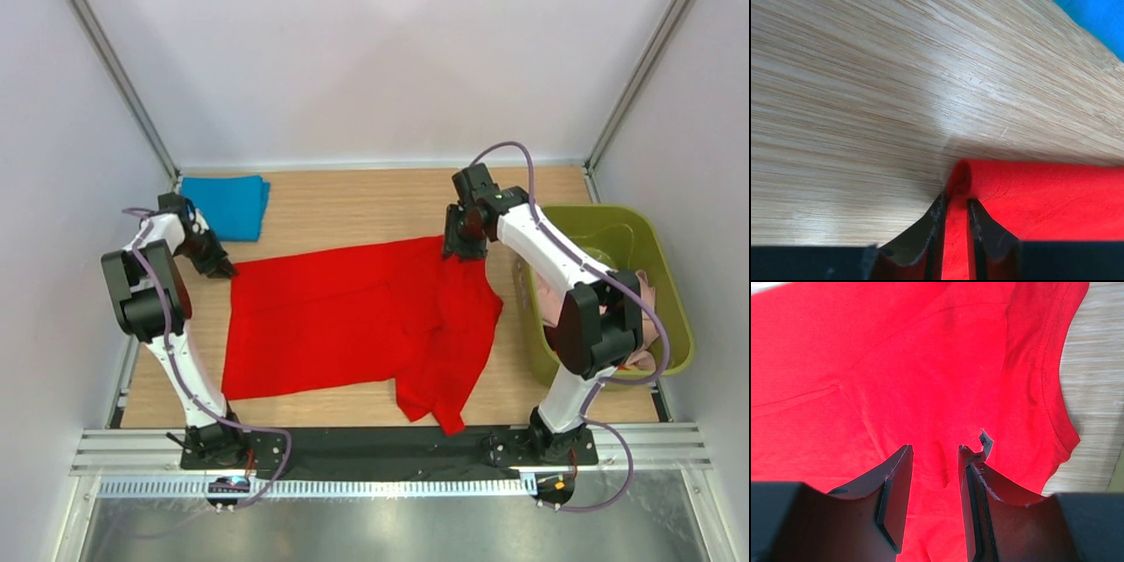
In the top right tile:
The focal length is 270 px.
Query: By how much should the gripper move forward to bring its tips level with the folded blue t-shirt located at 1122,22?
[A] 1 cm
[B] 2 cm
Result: [B]
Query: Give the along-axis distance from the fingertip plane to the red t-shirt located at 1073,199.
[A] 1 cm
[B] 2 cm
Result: [B]
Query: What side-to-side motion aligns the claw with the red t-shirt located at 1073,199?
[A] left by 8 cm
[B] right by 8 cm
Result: [B]
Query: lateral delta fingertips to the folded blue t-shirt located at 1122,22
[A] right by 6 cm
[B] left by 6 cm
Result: [A]
